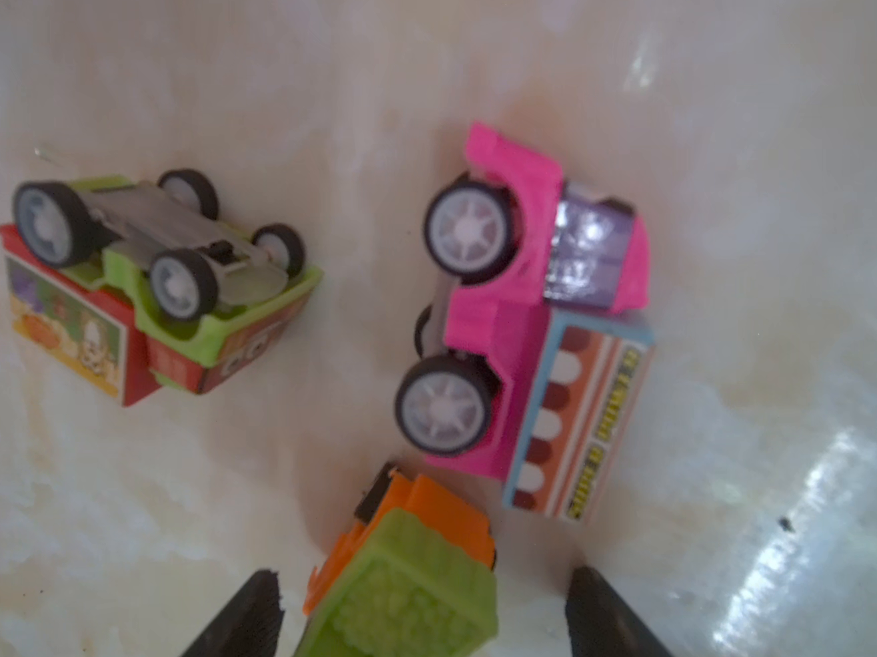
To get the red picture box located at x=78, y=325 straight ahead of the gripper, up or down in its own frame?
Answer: Up.
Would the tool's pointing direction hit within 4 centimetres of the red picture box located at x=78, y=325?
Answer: No.
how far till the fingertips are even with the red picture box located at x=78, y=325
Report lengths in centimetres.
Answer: 1.3 centimetres.
